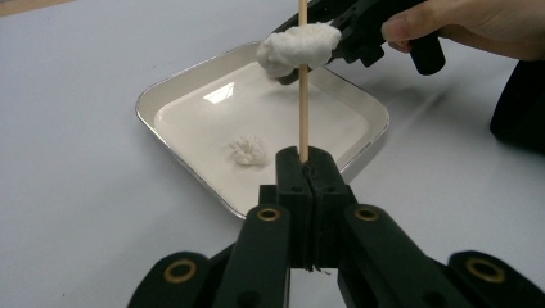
The span of the small fluffy white ball located at x=247, y=145 from edge to edge is 22 mm.
The actual distance between the small fluffy white ball located at x=247, y=145 and the tray located at x=219, y=103 is close to 65 mm.
Along the camera's viewing axis, the tray is 232 mm out.
